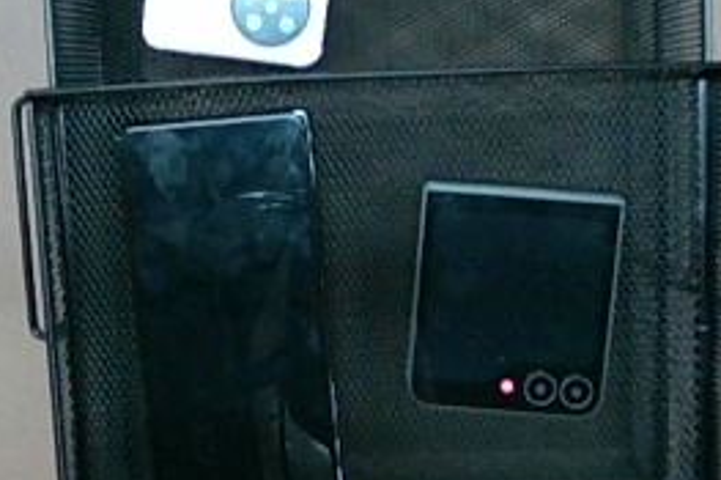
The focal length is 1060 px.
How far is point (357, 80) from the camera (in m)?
0.368
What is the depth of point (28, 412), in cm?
53.7
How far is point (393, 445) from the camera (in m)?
0.532
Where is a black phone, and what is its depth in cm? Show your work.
Location: (223, 190)
Edge pixels: (137, 332), (320, 315)
Size in pixels = sqrt((320 - 137)^2 + (332 - 315)^2) = 184 px
Actual size: about 7.2 cm
Depth = focal length * actual size / size in pixels = 1060 * 7.2 / 184 = 41.5 cm
